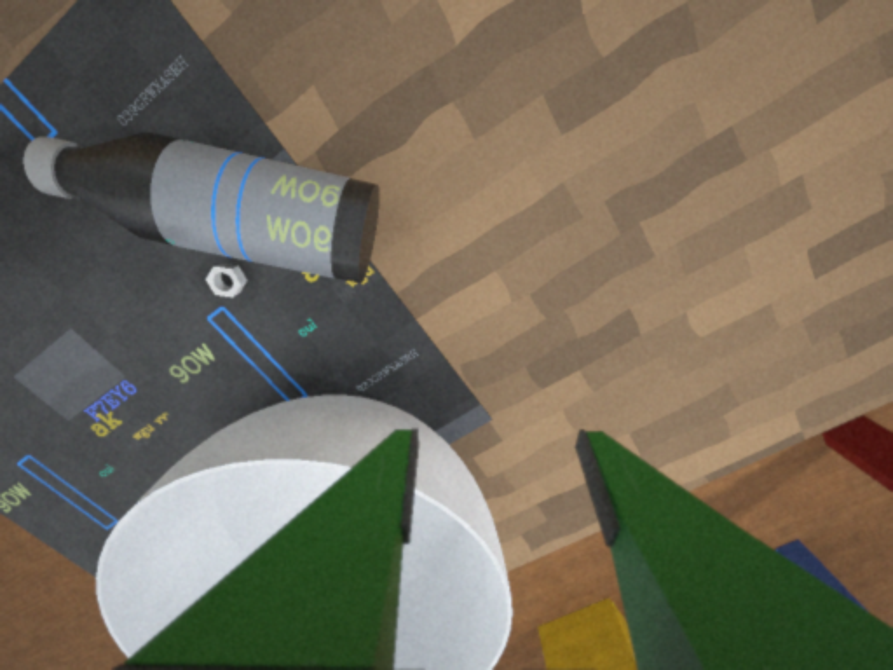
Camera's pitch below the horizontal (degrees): 68
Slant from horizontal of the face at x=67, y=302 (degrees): 0
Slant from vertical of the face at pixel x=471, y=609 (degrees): 9
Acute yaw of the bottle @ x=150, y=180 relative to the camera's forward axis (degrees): 76
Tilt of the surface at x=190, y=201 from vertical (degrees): 84
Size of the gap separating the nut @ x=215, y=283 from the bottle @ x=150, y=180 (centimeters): 2
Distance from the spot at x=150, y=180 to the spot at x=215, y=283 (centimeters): 8
